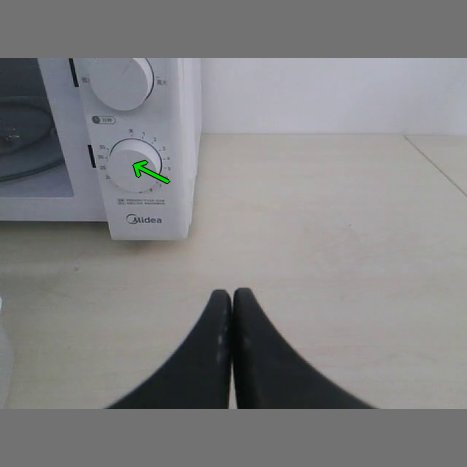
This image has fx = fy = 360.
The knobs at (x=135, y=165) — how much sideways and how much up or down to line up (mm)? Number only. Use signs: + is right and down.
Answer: (-82, -4)
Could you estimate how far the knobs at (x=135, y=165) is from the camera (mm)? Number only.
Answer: 316
